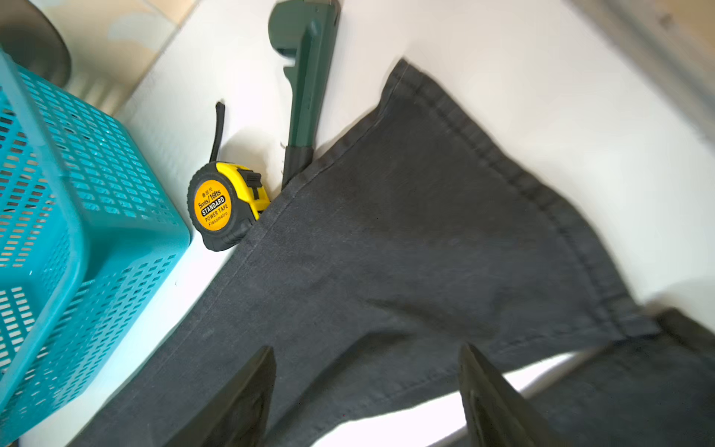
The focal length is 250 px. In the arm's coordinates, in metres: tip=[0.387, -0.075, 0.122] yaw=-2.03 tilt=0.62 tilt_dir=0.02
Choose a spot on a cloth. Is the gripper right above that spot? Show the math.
Cloth: pixel (413, 250)
Spot straight below the gripper: (403, 298)
Offset right in the picture: about 0.009 m
Offset up in the picture: about 0.034 m
Picture right, in the arm's axes = (cos(yaw), sin(yaw)) = (cos(-2.03), sin(-2.03)) = (-0.443, -0.896)
Picture up, in the arm's axes = (-sin(yaw), cos(yaw)) = (0.896, -0.443)
Move = offset right * picture right + offset up * picture up = 0.009 * (-0.443, -0.896) + 0.034 * (0.896, -0.443) = (0.026, -0.023) m
Target = tip + move = (0.387, -0.075) + (0.026, -0.023) = (0.413, -0.098) m
Length of the move = sqrt(0.026^2 + (-0.023)^2) = 0.035 m
Lined up (within 0.02 m)? 0.035 >= 0.02, so no
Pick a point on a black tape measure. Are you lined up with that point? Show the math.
Black tape measure: pixel (227, 197)
Spot straight below the gripper: (403, 298)
Offset right in the picture: about -0.139 m
Offset up in the picture: about 0.075 m
Picture right, in the arm's axes = (cos(yaw), sin(yaw)) = (cos(-2.03), sin(-2.03)) = (-0.443, -0.896)
Picture up, in the arm's axes = (-sin(yaw), cos(yaw)) = (0.896, -0.443)
Move = offset right * picture right + offset up * picture up = -0.139 * (-0.443, -0.896) + 0.075 * (0.896, -0.443) = (0.129, 0.091) m
Target = tip + move = (0.387, -0.075) + (0.129, 0.091) = (0.516, 0.016) m
Length of the move = sqrt(0.129^2 + 0.091^2) = 0.158 m
Lined up (within 0.02 m)? 0.158 >= 0.02, so no
